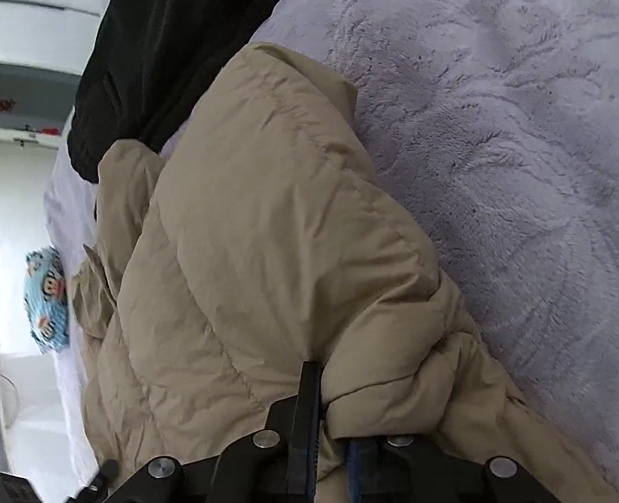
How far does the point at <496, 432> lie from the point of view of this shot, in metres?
approx. 0.084 metres

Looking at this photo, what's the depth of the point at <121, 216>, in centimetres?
approx. 25.2 centimetres

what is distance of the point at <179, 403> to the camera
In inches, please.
approx. 6.0 inches

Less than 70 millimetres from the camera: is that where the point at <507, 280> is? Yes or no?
no

